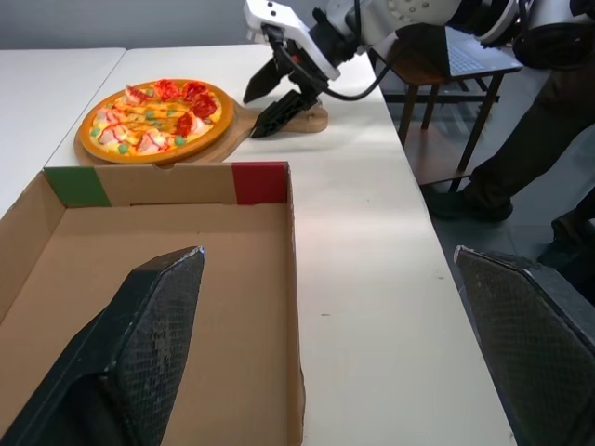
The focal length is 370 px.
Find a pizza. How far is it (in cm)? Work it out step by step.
Location: (153, 118)
Opposite edges: (88, 132), (221, 104)
Size in pixels = √((221 − 88)² + (132 − 104)²) = 136 px
True size ≈ 14.2 cm
Depth = focal length × true size / size in pixels = 370 × 14.2 / 136 = 38.6 cm
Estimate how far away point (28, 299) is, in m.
0.268
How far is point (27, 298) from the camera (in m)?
0.269
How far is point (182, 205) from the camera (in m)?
0.335
